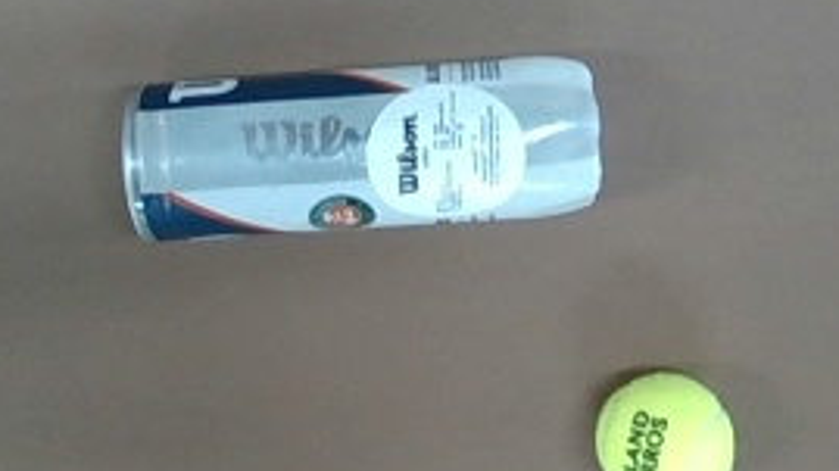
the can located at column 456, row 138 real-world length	21.2 centimeters
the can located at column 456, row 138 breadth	7.0 centimeters
